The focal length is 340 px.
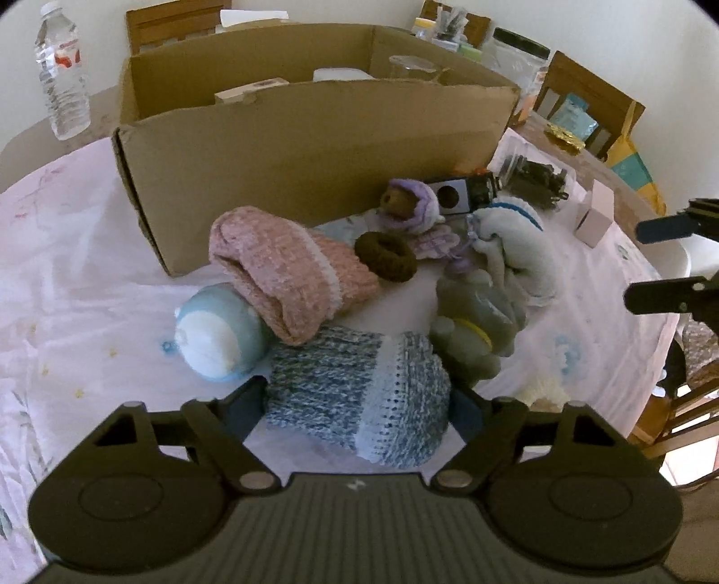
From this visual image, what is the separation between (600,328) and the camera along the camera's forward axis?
0.215 metres

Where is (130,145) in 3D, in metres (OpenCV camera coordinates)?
(-0.100, -0.069, 0.111)

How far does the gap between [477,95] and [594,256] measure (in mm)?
194

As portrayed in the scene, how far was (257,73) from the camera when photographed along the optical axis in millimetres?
289

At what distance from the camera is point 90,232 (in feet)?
0.649

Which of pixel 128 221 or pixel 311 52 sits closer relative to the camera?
pixel 128 221

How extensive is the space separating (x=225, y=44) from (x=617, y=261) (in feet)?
1.502

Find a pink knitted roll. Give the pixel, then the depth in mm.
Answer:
(288,274), 130 mm

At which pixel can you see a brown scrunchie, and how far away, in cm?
(387, 254), 19.3 cm

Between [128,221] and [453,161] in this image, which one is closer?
[128,221]

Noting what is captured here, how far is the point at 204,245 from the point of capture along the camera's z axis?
18.4 cm

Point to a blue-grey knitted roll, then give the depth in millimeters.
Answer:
(355, 400), 127 millimeters

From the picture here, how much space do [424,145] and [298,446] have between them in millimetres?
204

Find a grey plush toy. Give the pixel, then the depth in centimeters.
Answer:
(472, 319), 16.0 centimeters

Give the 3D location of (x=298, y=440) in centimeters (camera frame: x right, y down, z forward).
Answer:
(-2.7, 6.6, 14.9)

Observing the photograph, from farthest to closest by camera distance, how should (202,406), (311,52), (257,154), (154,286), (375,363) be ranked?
(311,52) > (154,286) > (257,154) > (375,363) > (202,406)

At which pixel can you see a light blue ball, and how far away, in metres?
(216, 333), 0.131 metres

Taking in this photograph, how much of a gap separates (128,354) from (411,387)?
6.06 inches

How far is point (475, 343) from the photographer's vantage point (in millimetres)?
149

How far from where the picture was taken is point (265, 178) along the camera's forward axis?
17.0 centimetres

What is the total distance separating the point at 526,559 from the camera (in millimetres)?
34

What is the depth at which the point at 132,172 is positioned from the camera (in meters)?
0.122
